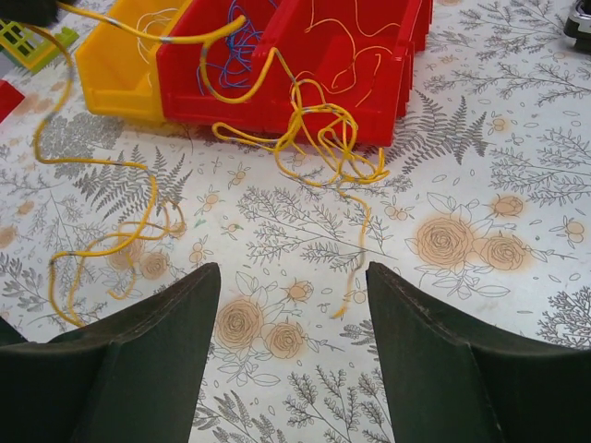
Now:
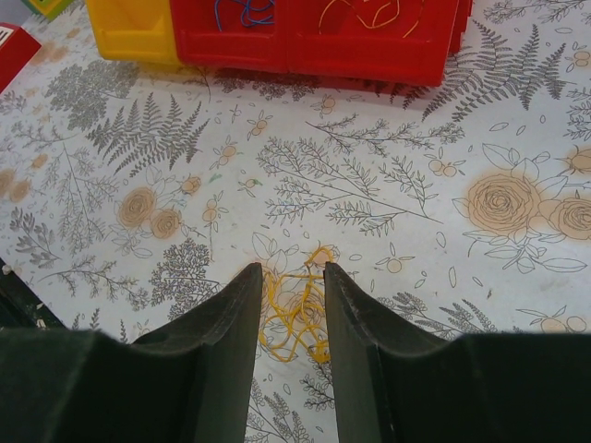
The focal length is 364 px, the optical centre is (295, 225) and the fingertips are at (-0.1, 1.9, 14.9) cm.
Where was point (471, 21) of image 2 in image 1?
[414, 91]
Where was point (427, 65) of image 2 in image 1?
[379, 130]
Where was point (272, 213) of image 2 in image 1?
[253, 254]
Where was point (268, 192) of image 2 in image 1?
[248, 235]
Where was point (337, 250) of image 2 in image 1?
[311, 285]
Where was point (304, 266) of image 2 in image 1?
[282, 300]
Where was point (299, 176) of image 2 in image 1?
[276, 221]
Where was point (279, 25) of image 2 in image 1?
[255, 94]
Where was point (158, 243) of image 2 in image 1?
[148, 283]
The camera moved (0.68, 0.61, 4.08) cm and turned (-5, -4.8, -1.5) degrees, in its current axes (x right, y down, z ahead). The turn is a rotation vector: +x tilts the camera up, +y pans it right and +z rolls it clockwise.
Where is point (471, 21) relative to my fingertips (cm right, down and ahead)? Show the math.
Match in image 1: (414, 91)
Lens distortion: small, but the parallax is too slight for a reliable depth
Depth ≈ 28.7 cm
Right of the camera ≈ 14.0 cm
Down from the camera ≈ -16.3 cm
From the fingertips = (right, down, depth) - fingertips = (14.0, -16.3, 28.7) - (-0.1, 1.9, 14.9) = (14.1, -18.2, 13.8) cm
If I closed now, would that point be between the fingertips? no
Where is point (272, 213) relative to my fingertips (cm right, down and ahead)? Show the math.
Match in image 1: (253, 254)
Lens distortion: small
Without the rotation = (253, 254) rotated by (5, 4.8, 1.5) degrees = (283, 221)
Disparity in x = 283 - 272 = 11 px
Pixels from centre = 283 - 295 = -12 px
Depth = (focal length · move right - pixels from centre · move ahead) / disparity = (364 · 0.68 - (-12) · 4.08) / 11 = (247.52 - (-48.96)) / 11 = 296.48 / 11 = 27.0 cm
Right of the camera = (x - centre x) · depth / focal length = (272 - 295) · 27.0 / 364 = -1.7 cm
Down from the camera = (y - centre y) · depth / focal length = (213 - 225) · 27.0 / 364 = -0.9 cm
From the fingertips = (right, down, depth) - fingertips = (-1.7, -0.9, 27.0) - (-0.1, 1.9, 14.9) = (-1.6, -2.8, 12.1) cm
If I closed now, would that point be between the fingertips? no
